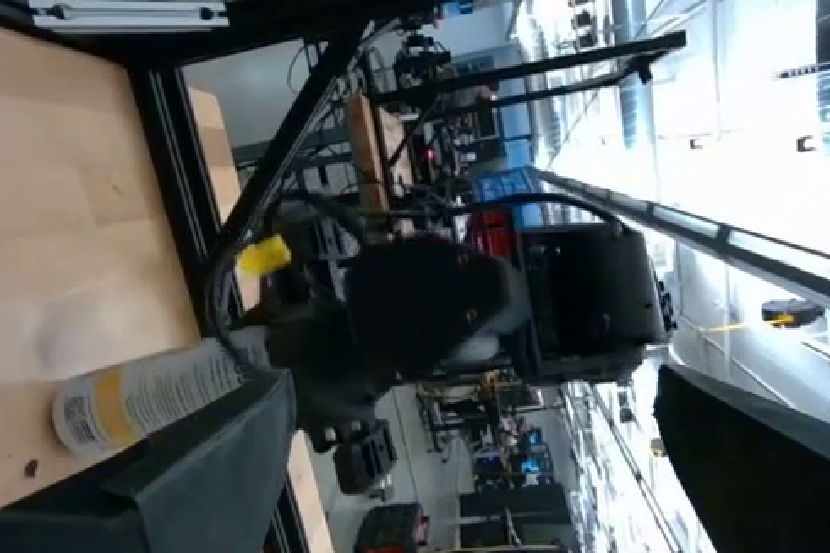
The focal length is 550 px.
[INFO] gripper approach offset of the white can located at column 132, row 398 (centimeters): 21
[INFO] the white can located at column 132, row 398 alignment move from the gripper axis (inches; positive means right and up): [-8, -5]
